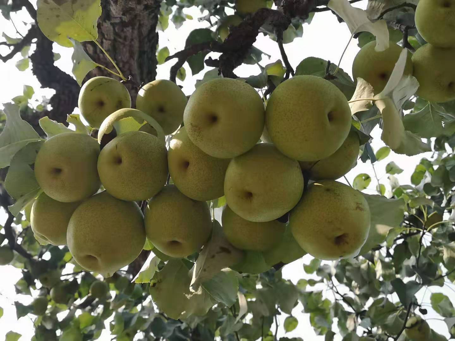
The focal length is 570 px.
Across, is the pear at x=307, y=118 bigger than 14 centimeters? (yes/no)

No.

